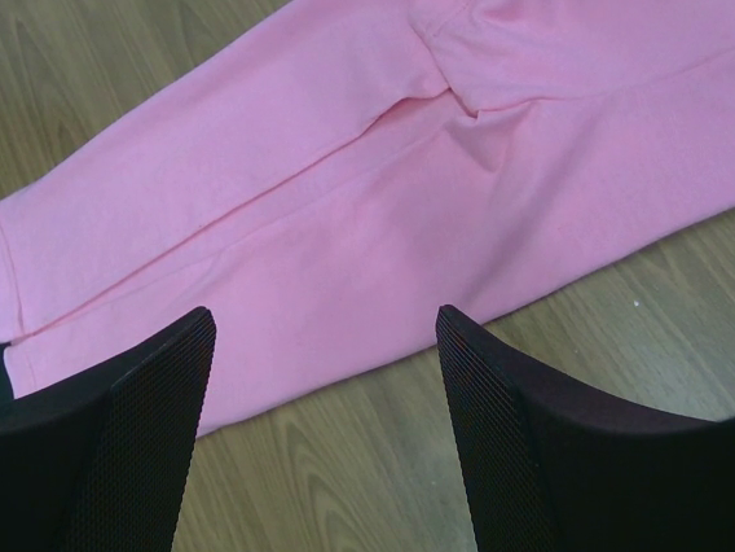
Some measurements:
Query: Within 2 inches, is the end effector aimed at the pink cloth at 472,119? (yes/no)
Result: No.
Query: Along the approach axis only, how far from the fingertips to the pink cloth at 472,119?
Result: Roughly 13.8 centimetres.
